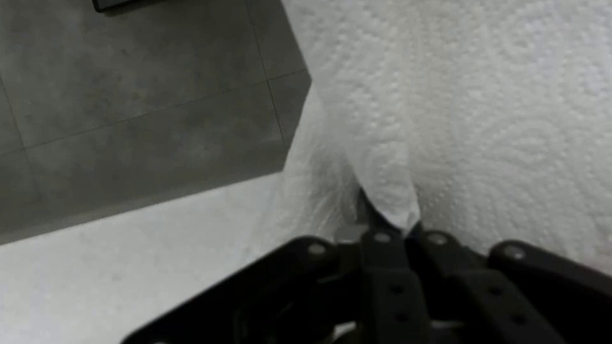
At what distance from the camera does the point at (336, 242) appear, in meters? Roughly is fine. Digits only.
0.14
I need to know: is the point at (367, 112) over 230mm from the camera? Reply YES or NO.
NO
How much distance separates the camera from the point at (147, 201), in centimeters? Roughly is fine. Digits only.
114
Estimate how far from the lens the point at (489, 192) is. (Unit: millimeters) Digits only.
154
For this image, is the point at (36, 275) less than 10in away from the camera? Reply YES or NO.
YES
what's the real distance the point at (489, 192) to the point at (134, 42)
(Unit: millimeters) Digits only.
1074
